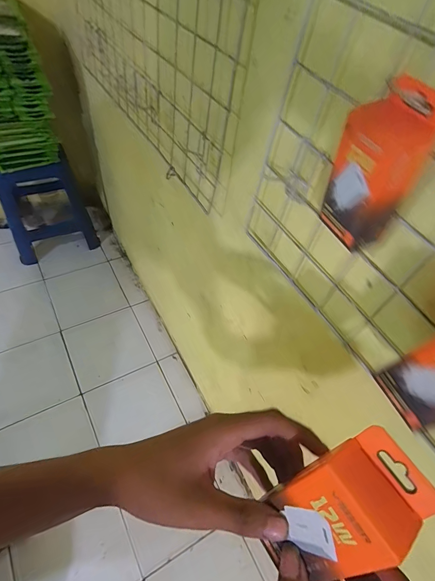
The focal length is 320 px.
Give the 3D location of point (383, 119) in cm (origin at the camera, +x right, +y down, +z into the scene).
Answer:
(11.9, -12.2, 23.0)

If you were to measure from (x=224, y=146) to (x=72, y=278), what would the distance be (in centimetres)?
121.7

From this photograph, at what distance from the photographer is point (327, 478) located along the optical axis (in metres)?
0.185

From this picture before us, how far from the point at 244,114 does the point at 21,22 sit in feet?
3.201

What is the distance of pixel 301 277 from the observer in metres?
0.447

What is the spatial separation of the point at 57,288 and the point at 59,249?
220mm

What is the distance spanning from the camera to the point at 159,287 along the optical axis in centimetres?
125.7

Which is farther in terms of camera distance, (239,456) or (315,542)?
(239,456)

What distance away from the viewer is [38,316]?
4.456 ft

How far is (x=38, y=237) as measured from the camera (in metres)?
1.493

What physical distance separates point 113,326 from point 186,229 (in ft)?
2.013

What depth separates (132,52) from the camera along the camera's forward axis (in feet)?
2.167

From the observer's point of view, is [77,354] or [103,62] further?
[77,354]

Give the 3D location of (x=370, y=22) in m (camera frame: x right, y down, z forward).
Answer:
(0.125, -0.217, 0.264)

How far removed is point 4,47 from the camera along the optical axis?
0.937m

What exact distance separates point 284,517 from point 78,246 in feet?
5.231

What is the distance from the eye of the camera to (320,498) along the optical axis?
18.9 cm

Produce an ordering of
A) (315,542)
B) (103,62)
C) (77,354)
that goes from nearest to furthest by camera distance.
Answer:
(315,542), (103,62), (77,354)

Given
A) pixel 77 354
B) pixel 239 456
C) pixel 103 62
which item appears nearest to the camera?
pixel 239 456

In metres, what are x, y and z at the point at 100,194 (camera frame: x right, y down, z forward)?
(-0.649, -0.526, 1.779)

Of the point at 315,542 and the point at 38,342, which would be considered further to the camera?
the point at 38,342

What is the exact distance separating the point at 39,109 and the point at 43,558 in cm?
138.0

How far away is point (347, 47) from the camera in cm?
28.5
